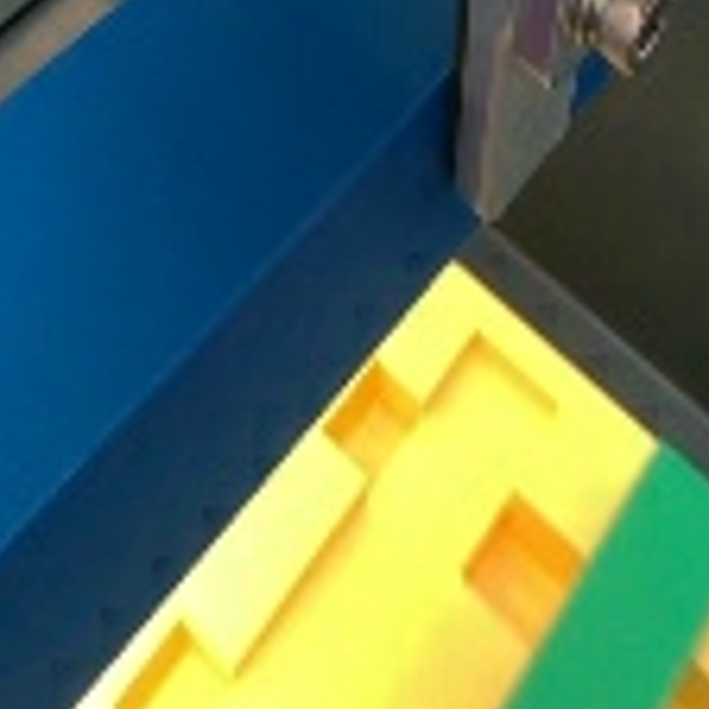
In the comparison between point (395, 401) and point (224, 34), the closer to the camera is point (224, 34).
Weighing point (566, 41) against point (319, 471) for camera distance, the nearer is point (566, 41).
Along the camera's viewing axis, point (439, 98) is 13.3 cm out.
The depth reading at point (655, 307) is 43.4 cm.
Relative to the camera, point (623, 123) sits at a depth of 40.9 cm.
